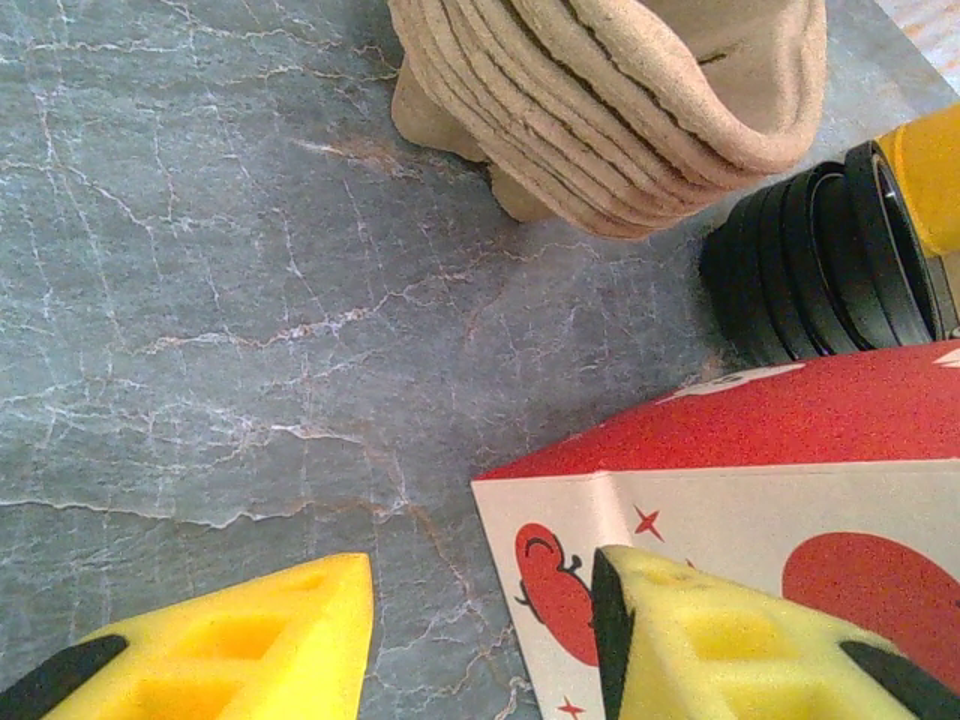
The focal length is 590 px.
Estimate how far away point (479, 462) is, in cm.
17.8
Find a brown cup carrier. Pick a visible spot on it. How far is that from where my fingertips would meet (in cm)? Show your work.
Where the fingertips would meet: pixel (480, 579), depth: about 9.4 cm
Brown cup carrier: pixel (615, 116), depth: about 12.6 cm
Forward = object depth - fingertip depth = 12.6 - 9.4 = 3.2 cm
Right of the fingertips: about 2.9 cm
Down from the fingertips: about -8.7 cm
Total distance = sqrt(forward^2 + right^2 + down^2) = sqrt(3.2^2 + 2.9^2 + (-8.7)^2) = 9.7 cm
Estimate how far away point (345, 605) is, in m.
0.080
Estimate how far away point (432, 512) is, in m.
0.167
